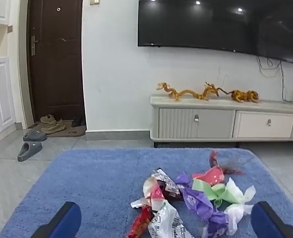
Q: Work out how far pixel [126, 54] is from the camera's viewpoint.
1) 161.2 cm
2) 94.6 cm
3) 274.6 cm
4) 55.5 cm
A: 1) 161.2 cm
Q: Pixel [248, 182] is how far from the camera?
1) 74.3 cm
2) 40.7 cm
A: 2) 40.7 cm
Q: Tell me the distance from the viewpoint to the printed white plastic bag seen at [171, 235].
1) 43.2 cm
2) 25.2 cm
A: 2) 25.2 cm
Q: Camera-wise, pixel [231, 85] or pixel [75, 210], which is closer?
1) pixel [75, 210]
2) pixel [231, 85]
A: 1) pixel [75, 210]
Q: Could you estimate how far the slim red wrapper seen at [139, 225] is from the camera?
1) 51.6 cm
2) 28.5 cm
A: 2) 28.5 cm
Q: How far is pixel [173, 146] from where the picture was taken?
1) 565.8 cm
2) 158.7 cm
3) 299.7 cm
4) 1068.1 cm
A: 2) 158.7 cm
